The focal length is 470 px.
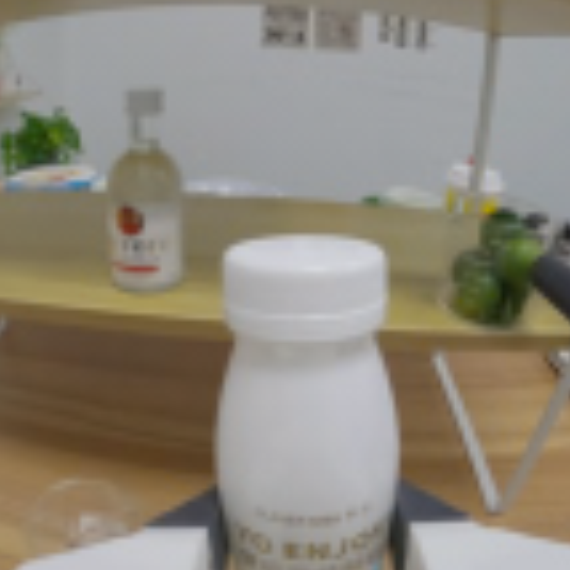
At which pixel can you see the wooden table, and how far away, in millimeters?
[18, 444], 315 millimeters

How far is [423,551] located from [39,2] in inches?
13.52

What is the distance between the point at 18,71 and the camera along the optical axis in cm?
146.1

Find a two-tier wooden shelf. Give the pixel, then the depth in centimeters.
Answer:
(205,300), 22.7 centimeters

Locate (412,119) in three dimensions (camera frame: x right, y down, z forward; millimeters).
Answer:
(564, -725, 1911)

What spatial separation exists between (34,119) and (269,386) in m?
1.516

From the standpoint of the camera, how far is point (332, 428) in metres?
0.092

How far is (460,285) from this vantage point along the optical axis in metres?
0.215

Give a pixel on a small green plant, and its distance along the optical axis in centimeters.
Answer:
(39, 141), 127.3 centimeters

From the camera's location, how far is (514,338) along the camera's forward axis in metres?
0.214

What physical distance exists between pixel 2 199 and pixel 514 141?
84.28 inches

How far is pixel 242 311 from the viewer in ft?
0.295

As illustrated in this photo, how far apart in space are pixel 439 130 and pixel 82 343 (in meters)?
1.890

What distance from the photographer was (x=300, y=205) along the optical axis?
37.3cm

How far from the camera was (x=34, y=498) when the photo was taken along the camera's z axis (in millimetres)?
273

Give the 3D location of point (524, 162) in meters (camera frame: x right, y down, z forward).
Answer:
(1.151, -0.577, 1.972)

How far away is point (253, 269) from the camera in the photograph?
86 millimetres

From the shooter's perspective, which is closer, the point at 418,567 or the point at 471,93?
the point at 418,567

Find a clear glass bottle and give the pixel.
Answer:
[146, 210]

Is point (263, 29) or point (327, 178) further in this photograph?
point (327, 178)

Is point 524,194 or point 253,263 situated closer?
point 253,263
